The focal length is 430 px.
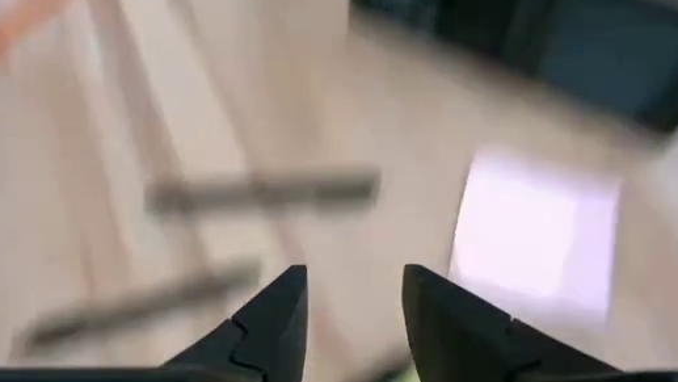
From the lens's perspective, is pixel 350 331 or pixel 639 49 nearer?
pixel 350 331

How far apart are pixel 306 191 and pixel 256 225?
3.5 centimetres

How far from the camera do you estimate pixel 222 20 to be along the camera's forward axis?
30.5 cm

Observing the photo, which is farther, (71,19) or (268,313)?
(71,19)

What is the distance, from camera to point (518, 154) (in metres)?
0.251

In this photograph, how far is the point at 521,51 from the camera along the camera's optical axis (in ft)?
0.875

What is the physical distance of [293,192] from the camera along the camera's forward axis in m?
0.251

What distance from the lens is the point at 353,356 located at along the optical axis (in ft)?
0.702

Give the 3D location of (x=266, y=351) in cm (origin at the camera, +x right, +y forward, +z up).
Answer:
(-1.1, 6.1, -2.4)

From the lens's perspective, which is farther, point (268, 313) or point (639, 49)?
point (639, 49)

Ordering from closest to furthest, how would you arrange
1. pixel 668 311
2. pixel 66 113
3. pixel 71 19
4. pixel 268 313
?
pixel 268 313 → pixel 668 311 → pixel 66 113 → pixel 71 19

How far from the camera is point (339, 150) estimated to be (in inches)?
10.20

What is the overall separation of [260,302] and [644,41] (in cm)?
29.2

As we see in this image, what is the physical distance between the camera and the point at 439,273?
22.8cm

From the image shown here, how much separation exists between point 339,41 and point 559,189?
0.541ft

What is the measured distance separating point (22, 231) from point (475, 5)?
1.046 feet

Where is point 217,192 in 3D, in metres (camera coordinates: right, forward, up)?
(-0.074, 0.254, -0.001)

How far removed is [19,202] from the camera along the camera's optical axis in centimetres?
26.1

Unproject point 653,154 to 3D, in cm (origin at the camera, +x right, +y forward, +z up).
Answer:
(17.4, 24.5, 2.0)

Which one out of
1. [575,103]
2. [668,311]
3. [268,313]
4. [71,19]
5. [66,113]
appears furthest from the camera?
[71,19]

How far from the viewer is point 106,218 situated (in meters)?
0.252

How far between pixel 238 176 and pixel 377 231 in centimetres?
9.1
